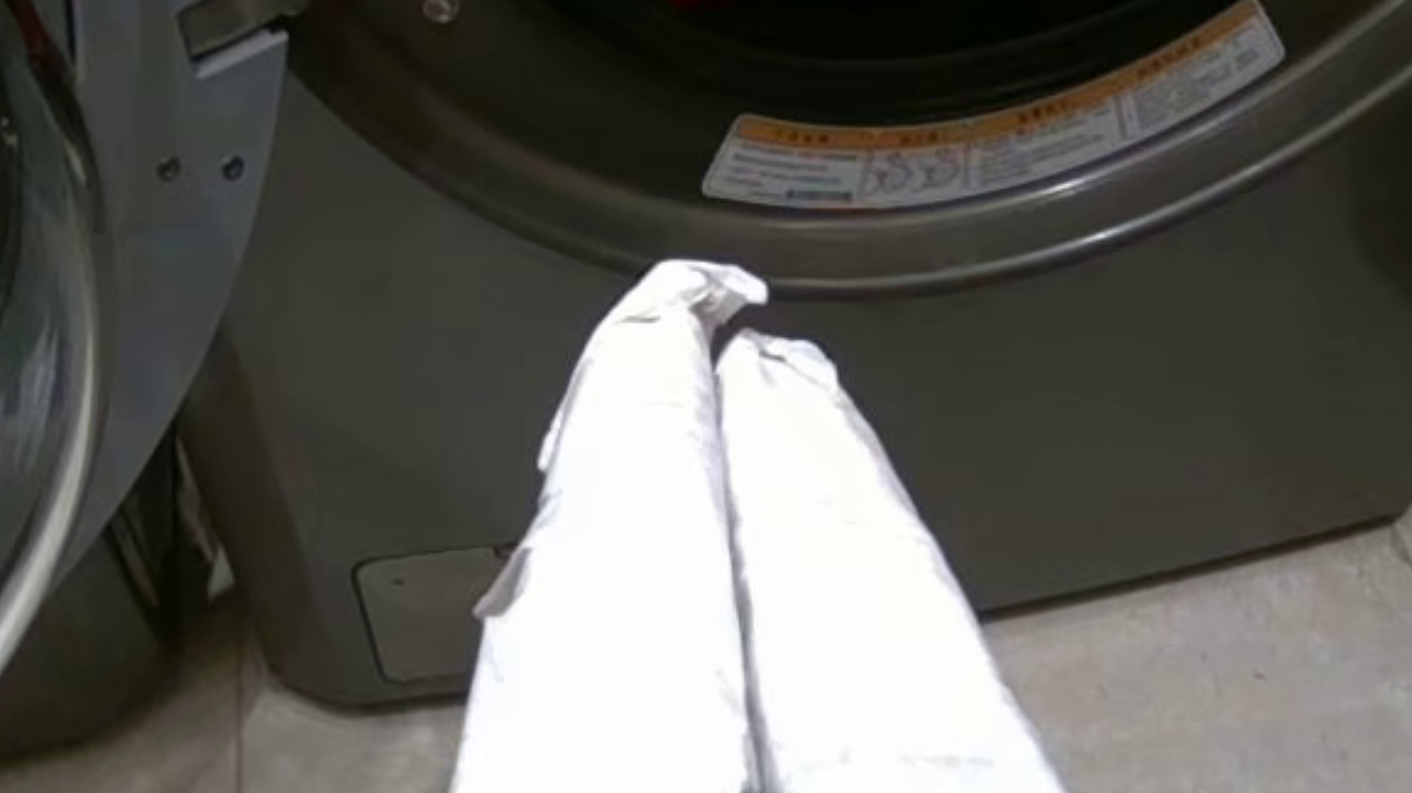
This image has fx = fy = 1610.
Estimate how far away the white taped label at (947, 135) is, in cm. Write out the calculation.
Actual span ≈ 23.4 cm
Opposite edges: (706, 191), (1281, 59)
Span in the image = √((1281 - 706)² + (191 - 59)²) = 590 px
Depth = focal length · actual span / span in the image = 1610 · 23.4 / 590 = 63.9 cm
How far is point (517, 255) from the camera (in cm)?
61.2
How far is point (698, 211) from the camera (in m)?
0.640
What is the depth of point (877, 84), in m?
0.631
